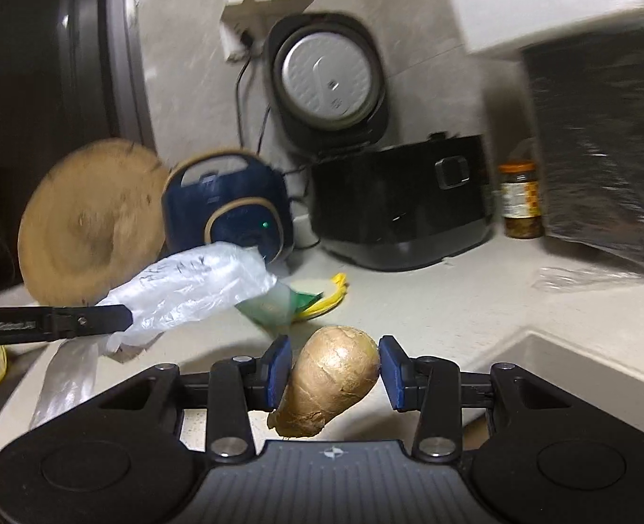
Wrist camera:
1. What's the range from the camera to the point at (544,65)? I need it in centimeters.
About 29.5 centimetres
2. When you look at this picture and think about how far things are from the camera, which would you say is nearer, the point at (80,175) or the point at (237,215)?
The point at (237,215)
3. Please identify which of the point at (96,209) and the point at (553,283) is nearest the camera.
The point at (553,283)
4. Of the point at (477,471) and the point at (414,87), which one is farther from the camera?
The point at (414,87)
